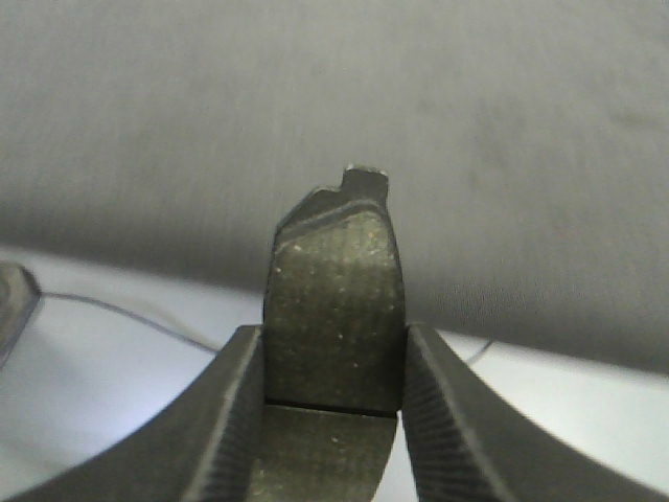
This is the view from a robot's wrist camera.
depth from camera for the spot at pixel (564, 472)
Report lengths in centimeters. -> 6.4
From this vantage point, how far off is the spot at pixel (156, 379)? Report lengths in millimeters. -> 1081
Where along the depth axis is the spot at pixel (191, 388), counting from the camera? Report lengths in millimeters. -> 91
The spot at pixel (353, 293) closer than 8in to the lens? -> yep
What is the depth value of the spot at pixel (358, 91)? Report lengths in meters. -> 0.432
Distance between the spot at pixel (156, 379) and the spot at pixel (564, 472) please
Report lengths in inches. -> 44.4
